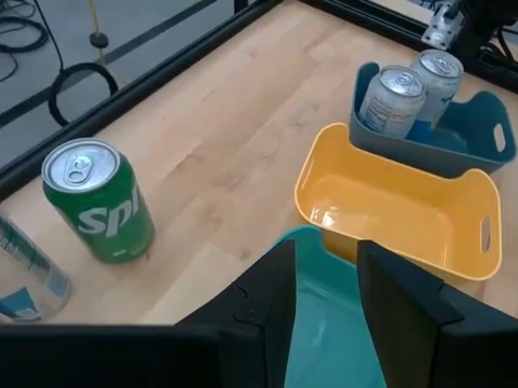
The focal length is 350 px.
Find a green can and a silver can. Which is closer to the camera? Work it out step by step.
Green can: pixel (92, 190), depth ~ 26.1 cm
Silver can: pixel (437, 65), depth ~ 42.8 cm
Comparison: 26.1 < 42.8
Closer to the camera: green can
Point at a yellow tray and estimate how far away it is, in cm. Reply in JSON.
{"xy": [370, 198], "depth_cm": 44.9}
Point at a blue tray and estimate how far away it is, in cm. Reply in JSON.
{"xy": [425, 151], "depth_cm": 41.3}
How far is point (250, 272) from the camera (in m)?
0.082
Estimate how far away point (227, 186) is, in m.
0.430
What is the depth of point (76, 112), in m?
1.521
